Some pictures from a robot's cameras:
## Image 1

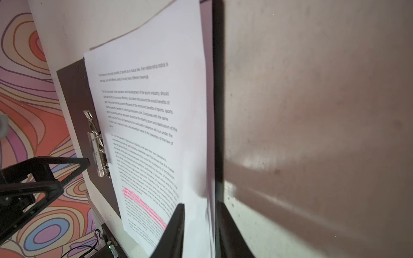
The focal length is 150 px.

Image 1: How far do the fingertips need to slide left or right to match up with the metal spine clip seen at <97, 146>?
Roughly 16.9 centimetres to the left for the metal spine clip seen at <97, 146>.
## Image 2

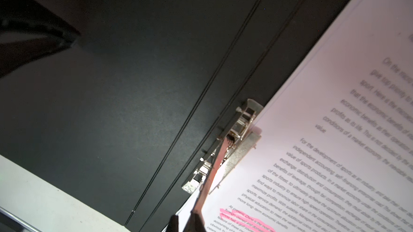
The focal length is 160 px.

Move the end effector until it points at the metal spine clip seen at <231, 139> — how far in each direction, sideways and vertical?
You'd go 4.0 centimetres to the right and 2.6 centimetres up.
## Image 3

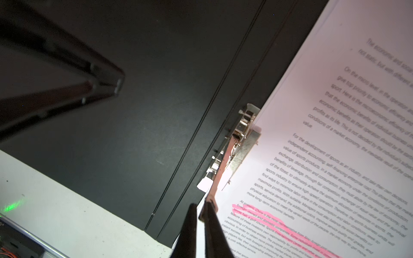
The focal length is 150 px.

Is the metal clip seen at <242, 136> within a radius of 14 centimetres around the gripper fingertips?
yes
